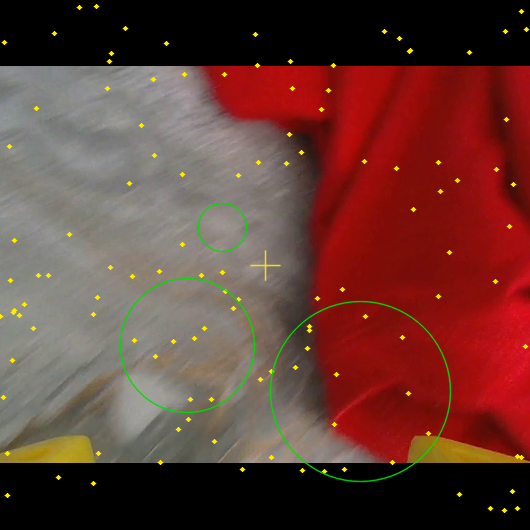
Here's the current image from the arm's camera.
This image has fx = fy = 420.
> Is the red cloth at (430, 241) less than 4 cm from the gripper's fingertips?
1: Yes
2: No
2
